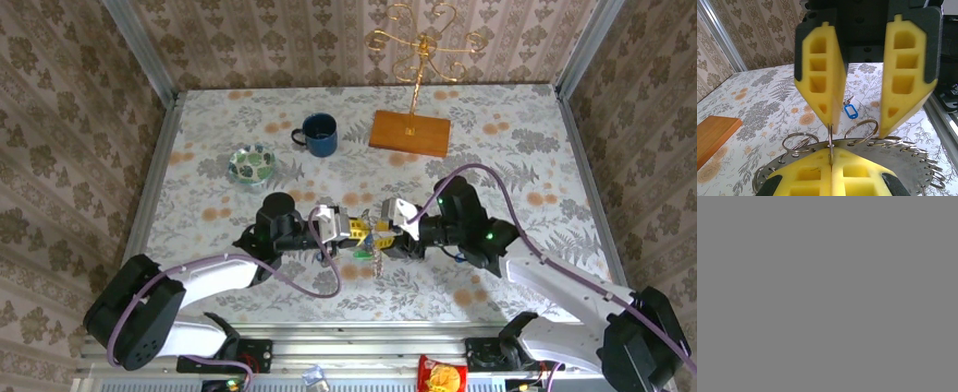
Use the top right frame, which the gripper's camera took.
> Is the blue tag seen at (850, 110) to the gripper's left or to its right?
right
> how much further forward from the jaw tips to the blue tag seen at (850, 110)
about 0.248 m
